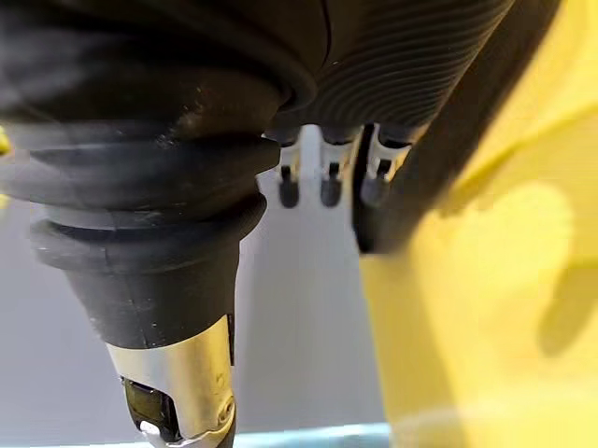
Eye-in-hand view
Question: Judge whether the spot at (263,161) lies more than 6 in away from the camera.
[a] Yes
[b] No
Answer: b

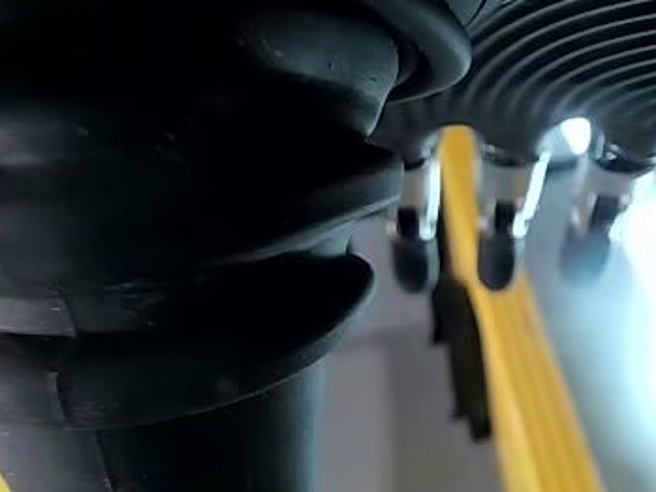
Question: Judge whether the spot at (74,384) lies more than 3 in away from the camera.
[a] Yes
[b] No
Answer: b

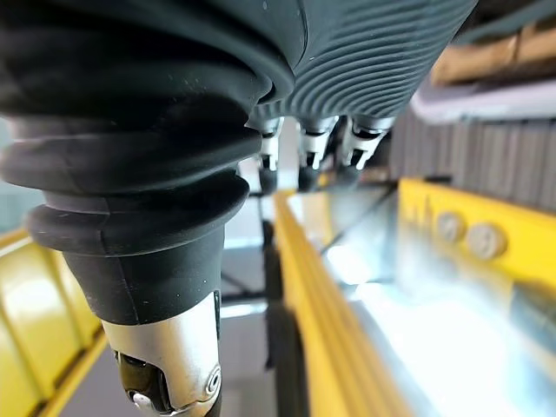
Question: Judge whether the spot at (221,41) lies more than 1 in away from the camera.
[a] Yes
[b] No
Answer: a

